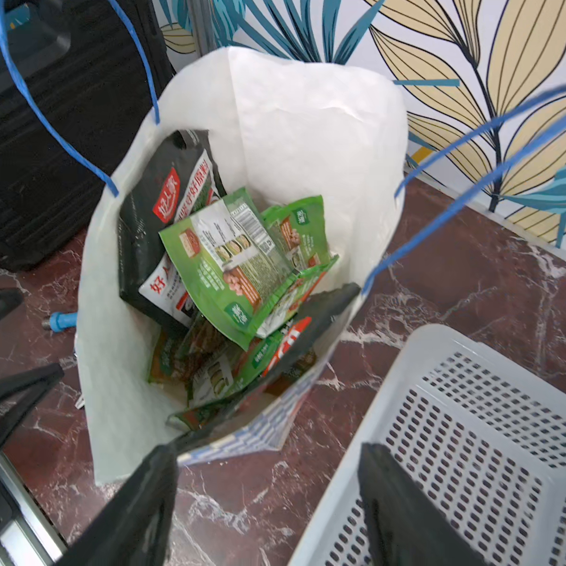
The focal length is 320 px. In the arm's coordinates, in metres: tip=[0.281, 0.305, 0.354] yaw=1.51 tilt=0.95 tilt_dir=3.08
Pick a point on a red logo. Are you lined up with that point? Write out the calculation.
Red logo: pixel (165, 207)
Going straight down, the gripper lands at: (267, 461)
Gap right in the image ≈ -0.089 m
Gap up in the image ≈ 0.178 m
Image right, in the arm's axes = (cos(yaw), sin(yaw)) = (cos(1.51), sin(1.51)) = (0.061, 0.998)
Image up, in the arm's axes = (-sin(yaw), cos(yaw)) = (-0.998, 0.061)
Move = gap right × image right + gap up × image up = -0.089 × (0.061, 0.998) + 0.178 × (-0.998, 0.061) = (-0.183, -0.078) m
Target = tip + move = (0.281, 0.305) + (-0.183, -0.078) = (0.098, 0.227) m
Length of the move = √((-0.183)² + (-0.078)²) = 0.199 m
Lined up (within 0.02 m)? 0.199 ≥ 0.02, so no
